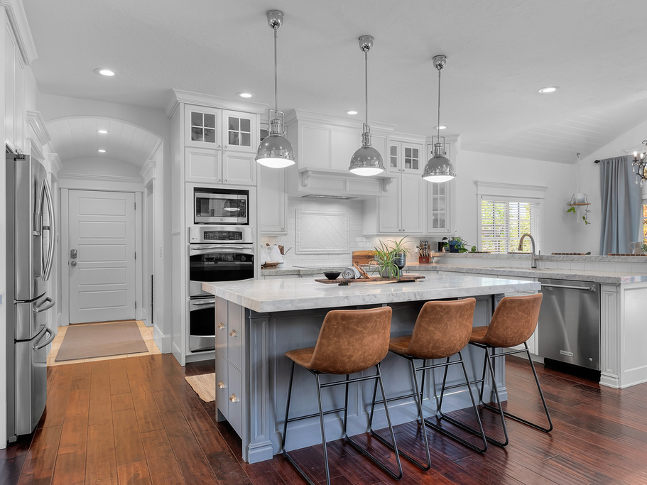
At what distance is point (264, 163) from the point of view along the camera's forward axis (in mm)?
3063

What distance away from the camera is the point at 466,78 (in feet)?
13.6

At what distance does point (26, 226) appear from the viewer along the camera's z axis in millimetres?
2730

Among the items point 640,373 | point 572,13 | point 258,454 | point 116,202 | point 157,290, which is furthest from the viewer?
point 116,202

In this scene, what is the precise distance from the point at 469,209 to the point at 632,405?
463 centimetres

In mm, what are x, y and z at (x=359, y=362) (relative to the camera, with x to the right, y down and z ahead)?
(183, 604, 2208)

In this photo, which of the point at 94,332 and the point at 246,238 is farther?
the point at 94,332

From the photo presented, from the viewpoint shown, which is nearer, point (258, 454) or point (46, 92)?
point (258, 454)

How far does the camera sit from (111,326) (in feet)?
21.3

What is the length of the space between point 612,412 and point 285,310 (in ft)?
8.16

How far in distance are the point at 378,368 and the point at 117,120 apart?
4.00 metres

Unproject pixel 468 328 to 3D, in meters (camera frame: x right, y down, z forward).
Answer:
(0.84, 0.50, 2.53)

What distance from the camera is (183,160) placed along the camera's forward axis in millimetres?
4496

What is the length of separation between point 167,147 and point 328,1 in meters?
2.88

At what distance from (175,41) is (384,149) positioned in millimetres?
3180

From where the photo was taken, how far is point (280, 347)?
2.53m

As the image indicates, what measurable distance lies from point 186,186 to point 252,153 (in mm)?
814

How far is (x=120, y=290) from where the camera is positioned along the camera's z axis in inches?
274

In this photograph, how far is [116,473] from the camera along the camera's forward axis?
2331mm

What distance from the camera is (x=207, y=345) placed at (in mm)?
4562

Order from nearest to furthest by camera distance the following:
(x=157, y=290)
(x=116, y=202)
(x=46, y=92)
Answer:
(x=46, y=92) → (x=157, y=290) → (x=116, y=202)

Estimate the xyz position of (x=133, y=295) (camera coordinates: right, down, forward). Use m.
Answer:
(-3.01, 0.85, 7.03)

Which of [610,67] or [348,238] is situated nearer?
[610,67]
